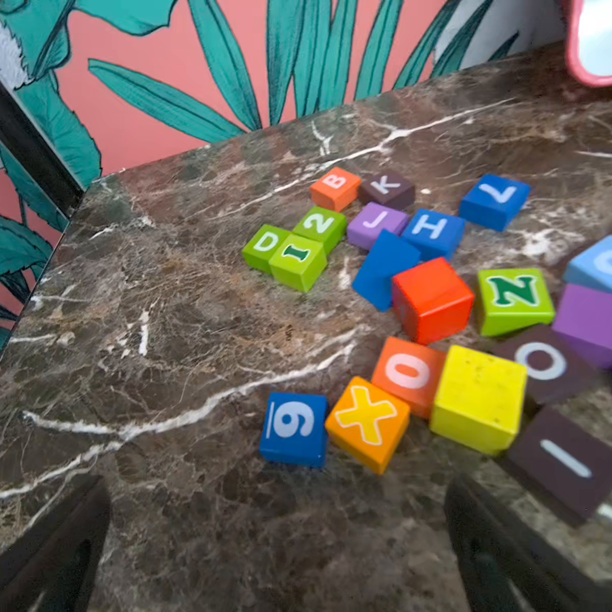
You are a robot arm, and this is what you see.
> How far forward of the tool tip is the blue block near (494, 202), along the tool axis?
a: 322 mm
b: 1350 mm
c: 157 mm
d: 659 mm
c
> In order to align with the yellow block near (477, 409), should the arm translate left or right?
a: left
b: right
b
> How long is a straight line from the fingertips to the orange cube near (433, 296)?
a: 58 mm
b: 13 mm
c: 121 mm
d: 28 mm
c
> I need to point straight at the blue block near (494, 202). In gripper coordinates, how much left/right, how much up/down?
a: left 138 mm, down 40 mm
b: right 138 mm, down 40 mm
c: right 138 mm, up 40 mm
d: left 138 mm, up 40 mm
c
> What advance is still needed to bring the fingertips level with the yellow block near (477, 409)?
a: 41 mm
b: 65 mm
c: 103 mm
a
